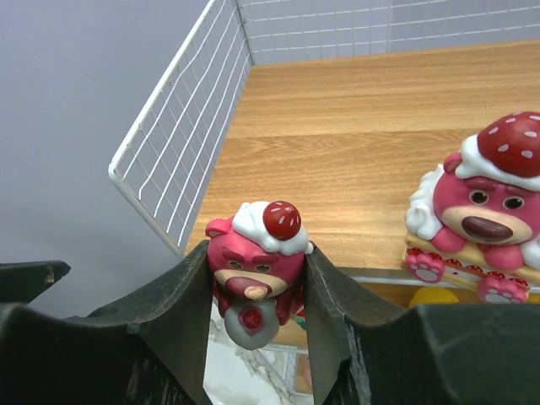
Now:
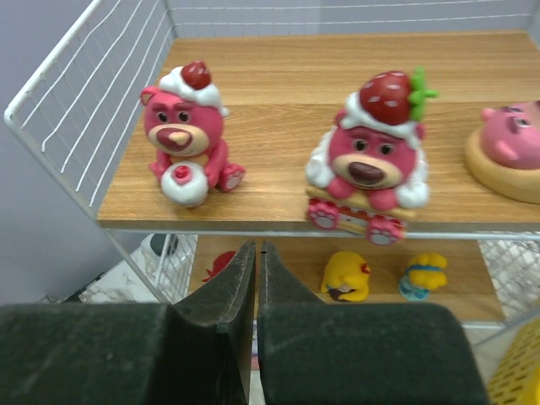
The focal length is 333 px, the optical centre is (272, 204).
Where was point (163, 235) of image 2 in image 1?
hidden
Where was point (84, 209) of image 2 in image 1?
[173, 249]
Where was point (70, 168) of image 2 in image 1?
[161, 211]
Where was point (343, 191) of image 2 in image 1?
[453, 245]
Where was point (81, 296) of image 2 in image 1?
hidden
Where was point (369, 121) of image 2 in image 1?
[493, 172]
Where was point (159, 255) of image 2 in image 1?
hidden
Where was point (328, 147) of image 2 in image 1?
[434, 194]
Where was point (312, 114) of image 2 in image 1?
[402, 143]
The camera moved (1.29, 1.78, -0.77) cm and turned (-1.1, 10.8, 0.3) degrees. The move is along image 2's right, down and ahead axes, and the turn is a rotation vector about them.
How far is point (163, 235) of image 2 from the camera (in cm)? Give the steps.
Match in image 1: hidden, so can't triangulate
Depth ≈ 43.8 cm
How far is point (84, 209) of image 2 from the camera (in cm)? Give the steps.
Match in image 1: (173, 249)
Lens distortion: small
With the camera's turn undone = (173, 249) rotated by (1.1, -10.8, -0.3) degrees = (100, 247)
Disparity in y = 247 - 209 = 38 px
Pixels from centre = 247 - 204 = 43 px
Depth = (focal length * move down - pixels from centre * move ahead) / disparity = (333 * 1.78 - 43 * (-0.77)) / 38 = (592.74 - (-33.11)) / 38 = 625.85 / 38 = 16.5 cm
